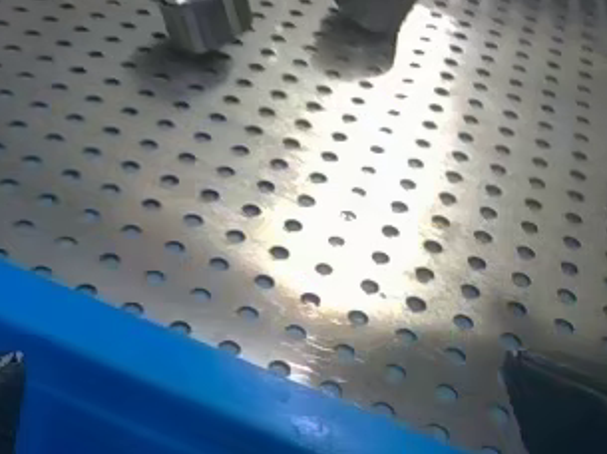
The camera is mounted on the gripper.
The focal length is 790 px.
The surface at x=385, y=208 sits 11.4 in from the camera.
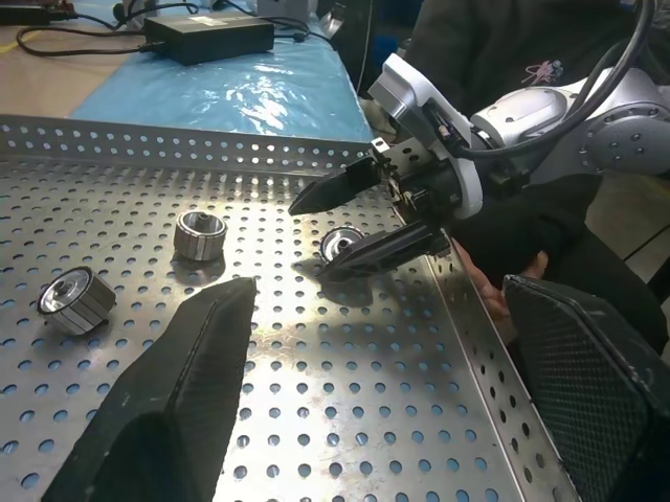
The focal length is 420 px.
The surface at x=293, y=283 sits 11.7 in from the camera.
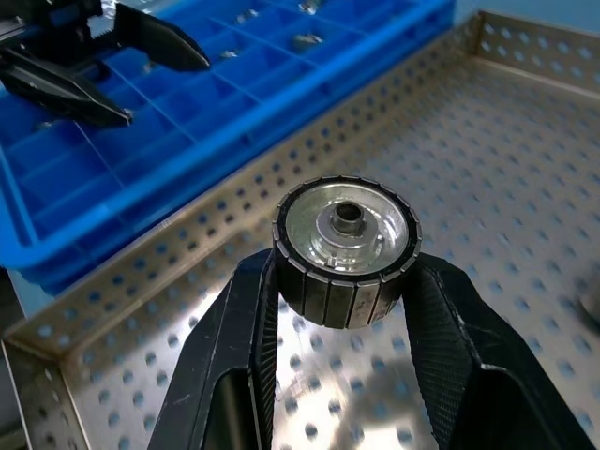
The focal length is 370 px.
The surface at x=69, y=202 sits 10.3 in from the camera.
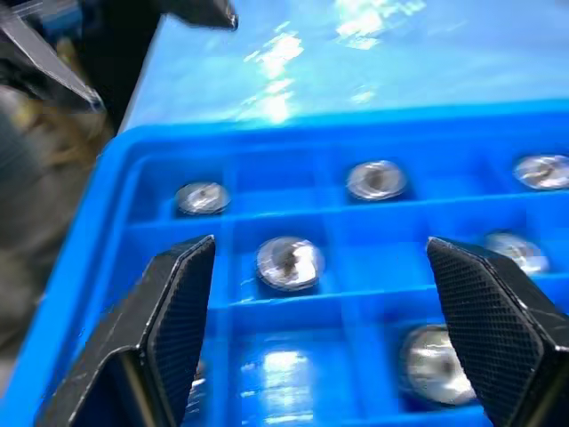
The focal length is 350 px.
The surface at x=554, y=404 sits 2.4 in from the camera.
